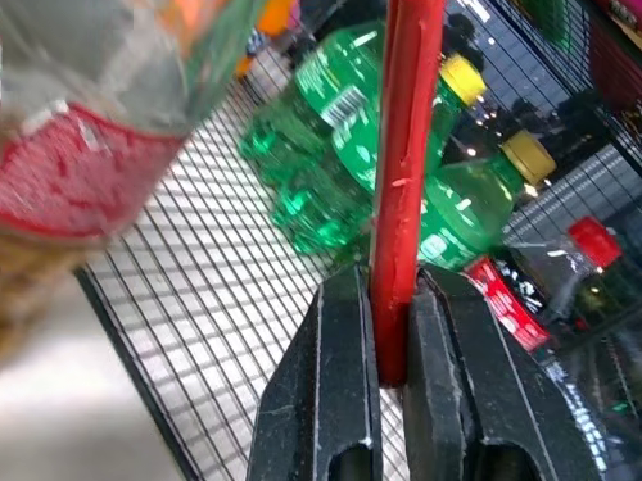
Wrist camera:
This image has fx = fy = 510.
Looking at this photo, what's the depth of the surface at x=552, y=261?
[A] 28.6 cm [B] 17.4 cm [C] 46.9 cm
A
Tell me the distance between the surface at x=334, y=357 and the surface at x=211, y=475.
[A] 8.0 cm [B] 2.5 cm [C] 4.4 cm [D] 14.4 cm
D
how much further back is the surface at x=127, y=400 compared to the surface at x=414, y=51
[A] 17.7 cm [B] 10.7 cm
B
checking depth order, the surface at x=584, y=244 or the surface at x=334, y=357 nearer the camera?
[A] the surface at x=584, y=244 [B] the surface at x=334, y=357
B
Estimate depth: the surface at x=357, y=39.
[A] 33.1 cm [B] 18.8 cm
A
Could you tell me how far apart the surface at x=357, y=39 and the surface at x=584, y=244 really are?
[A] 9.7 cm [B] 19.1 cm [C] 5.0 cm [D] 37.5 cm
B
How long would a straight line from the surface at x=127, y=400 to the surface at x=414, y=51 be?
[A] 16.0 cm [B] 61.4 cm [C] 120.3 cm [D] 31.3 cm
A
